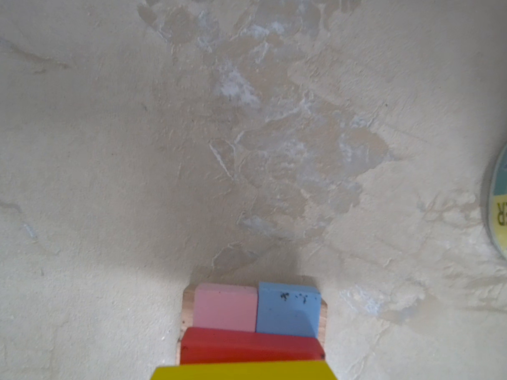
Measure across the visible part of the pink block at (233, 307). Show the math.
Real size ≈ 2.9 cm
Opposite edges: (194, 304), (256, 310)
Size in pixels = sqrt((256 - 194)^2 + (310 - 304)^2) = 62 px
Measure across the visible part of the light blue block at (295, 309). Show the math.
Real size ≈ 2.9 cm
Opposite edges: (258, 307), (320, 312)
Size in pixels = sqrt((320 - 258)^2 + (312 - 307)^2) = 62 px
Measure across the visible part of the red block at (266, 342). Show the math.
Real size ≈ 6.0 cm
Opposite edges: (180, 346), (318, 341)
Size in pixels = sqrt((318 - 180)^2 + (346 - 341)^2) = 138 px
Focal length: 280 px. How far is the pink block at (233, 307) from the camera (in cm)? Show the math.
Distance from the camera = focal length * real size / size in pixels = 280 * 2.9 / 62 = 13.1 cm
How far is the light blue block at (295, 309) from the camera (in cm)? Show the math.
Distance from the camera = focal length * real size / size in pixels = 280 * 2.9 / 62 = 13.1 cm
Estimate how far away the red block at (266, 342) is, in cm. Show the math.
Distance from the camera = focal length * real size / size in pixels = 280 * 6.0 / 138 = 12.2 cm
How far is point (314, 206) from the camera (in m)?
0.158
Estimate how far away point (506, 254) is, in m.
0.151
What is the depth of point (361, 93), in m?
0.156
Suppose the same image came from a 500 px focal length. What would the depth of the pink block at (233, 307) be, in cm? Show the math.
Distance from the camera = focal length * real size / size in pixels = 500 * 2.9 / 62 = 23.4 cm
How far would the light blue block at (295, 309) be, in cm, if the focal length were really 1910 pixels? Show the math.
Distance from the camera = focal length * real size / size in pixels = 1910 * 2.9 / 62 = 89.3 cm
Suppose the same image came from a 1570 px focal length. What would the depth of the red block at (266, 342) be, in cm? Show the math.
Distance from the camera = focal length * real size / size in pixels = 1570 * 6.0 / 138 = 68.3 cm
